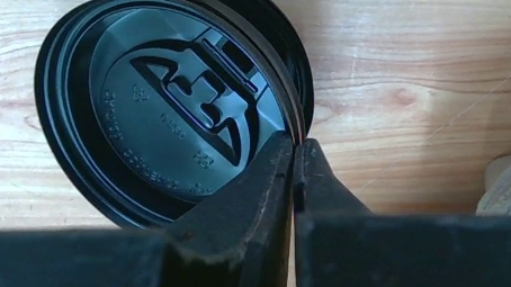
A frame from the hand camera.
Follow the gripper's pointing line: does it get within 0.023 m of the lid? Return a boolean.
False
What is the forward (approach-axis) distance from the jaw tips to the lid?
Estimated 0.028 m.
